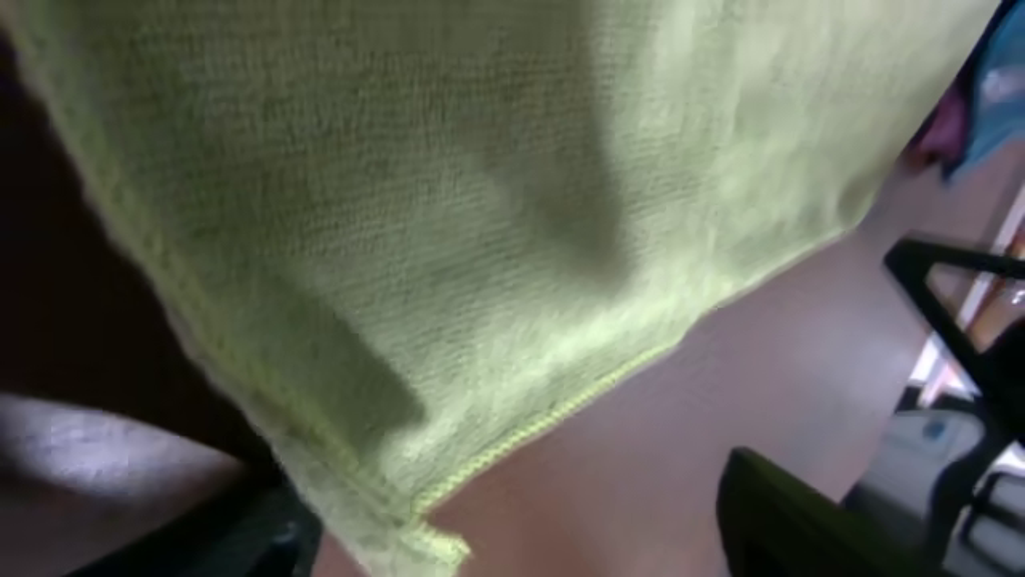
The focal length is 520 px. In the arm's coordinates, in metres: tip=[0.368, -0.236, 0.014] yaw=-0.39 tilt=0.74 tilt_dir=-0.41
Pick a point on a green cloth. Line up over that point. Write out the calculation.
Green cloth: pixel (439, 197)
Going straight down, the gripper lands at: (443, 415)
Offset right in the picture ~ 0.004 m
Offset up in the picture ~ 0.046 m
Picture right, in the arm's axes = (cos(yaw), sin(yaw)) = (cos(-0.39), sin(-0.39)) = (0.925, -0.380)
Picture up, in the arm's axes = (-sin(yaw), cos(yaw)) = (0.380, 0.925)
Move = offset right * picture right + offset up * picture up = 0.004 * (0.925, -0.380) + 0.046 * (0.380, 0.925) = (0.021, 0.041) m
Target = tip + move = (0.368, -0.236) + (0.021, 0.041) = (0.389, -0.195) m
Distance to move = sqrt(0.021**2 + 0.041**2) = 0.046 m
Lined up to begin with (within 0.02 m)? 0.046 >= 0.02, so no
